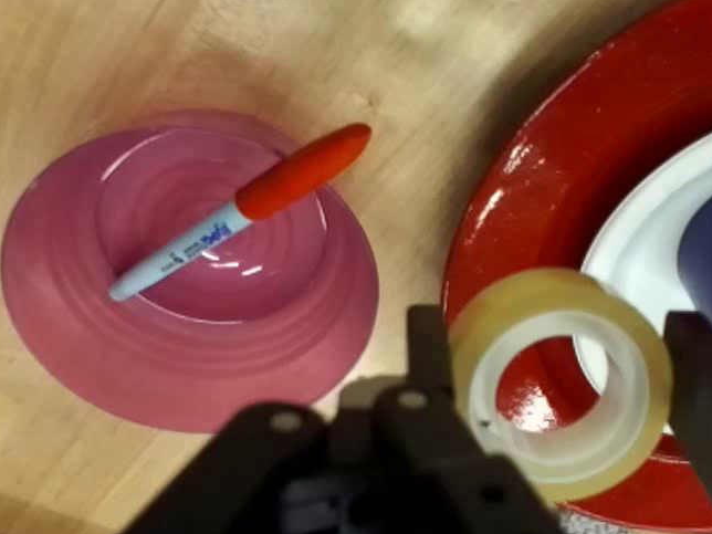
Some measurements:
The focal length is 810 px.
Relative to the camera, the round yellowish tape roll @ (x=558, y=297) sits at a depth of 6.0 inches.
By my estimate, the point at (x=489, y=85) is 10.8 inches from the camera.
Taking depth into account, the point at (x=351, y=285) and the point at (x=489, y=85) are 3.3 inches apart.
The 3D distance between the point at (x=366, y=255) and the round yellowish tape roll @ (x=558, y=297) comes to 4.8 inches.
